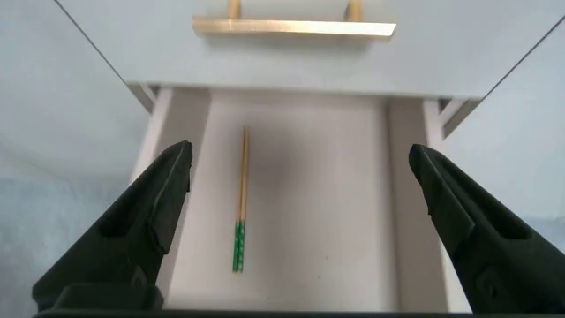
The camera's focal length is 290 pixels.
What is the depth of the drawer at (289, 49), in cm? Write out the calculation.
Real size ~ 36.7 cm
Endpoints: (99, 49), (530, 49)
Apparent size = 530 - 99 = 431 px
Depth = focal length * real size / apparent size = 290 * 36.7 / 431 = 24.7 cm
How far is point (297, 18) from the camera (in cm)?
22.1
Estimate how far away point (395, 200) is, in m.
0.43
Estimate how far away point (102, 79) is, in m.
0.30
